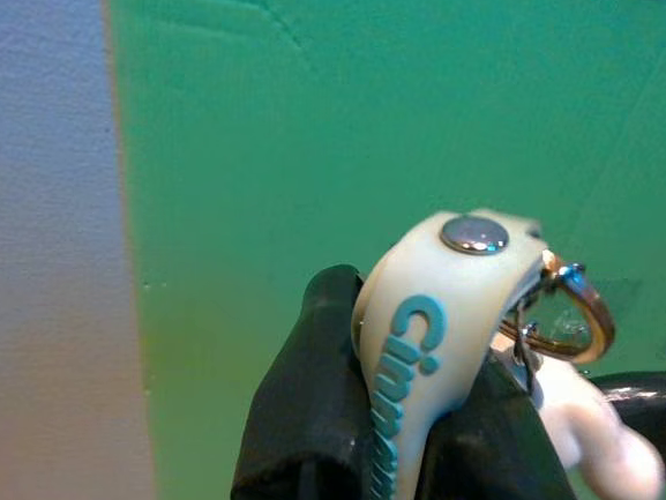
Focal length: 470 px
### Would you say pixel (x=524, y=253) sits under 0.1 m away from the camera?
yep

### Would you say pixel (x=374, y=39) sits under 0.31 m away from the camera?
yep

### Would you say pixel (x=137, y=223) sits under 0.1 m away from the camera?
nope

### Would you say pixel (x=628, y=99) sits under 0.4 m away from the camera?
yep

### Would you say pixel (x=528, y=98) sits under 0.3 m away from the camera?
yep

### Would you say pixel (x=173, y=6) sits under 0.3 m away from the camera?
yep

